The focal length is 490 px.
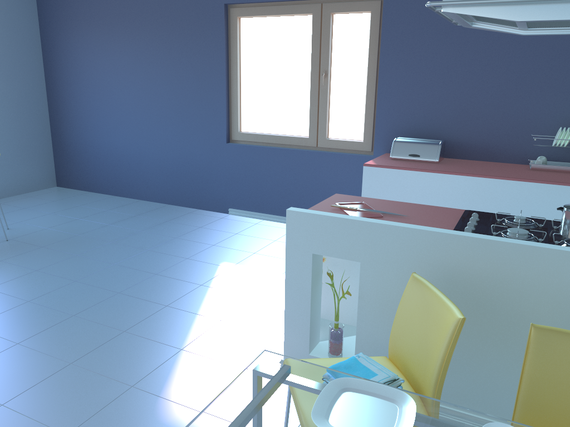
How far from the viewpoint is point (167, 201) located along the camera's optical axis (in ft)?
17.4

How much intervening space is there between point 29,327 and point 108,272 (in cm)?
81

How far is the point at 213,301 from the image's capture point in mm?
3066

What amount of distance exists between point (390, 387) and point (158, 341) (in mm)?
1668

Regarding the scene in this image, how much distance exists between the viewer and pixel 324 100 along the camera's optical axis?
429cm

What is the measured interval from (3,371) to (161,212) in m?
2.82

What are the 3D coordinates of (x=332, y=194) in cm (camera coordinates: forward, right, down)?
(442, 42, -17)

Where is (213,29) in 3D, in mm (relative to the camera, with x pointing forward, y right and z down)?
(4572, -663, -1709)

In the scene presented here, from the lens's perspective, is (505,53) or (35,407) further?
(505,53)

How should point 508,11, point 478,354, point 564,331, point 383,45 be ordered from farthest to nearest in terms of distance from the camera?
point 383,45, point 478,354, point 508,11, point 564,331

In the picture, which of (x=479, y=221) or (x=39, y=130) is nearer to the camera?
(x=479, y=221)

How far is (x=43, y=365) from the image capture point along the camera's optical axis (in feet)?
7.77

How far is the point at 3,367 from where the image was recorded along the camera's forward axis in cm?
234

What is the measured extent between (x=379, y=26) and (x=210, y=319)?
104 inches

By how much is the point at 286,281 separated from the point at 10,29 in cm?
481

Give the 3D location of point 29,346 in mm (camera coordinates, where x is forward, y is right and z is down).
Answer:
(2524, -1305, 682)

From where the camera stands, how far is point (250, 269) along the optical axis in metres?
3.57

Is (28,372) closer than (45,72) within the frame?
Yes

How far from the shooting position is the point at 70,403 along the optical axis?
2.09 m

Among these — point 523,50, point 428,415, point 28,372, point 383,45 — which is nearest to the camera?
point 428,415

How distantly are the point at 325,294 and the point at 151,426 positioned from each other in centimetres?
104

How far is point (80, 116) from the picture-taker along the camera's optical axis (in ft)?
18.4

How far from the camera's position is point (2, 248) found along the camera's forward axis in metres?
3.91
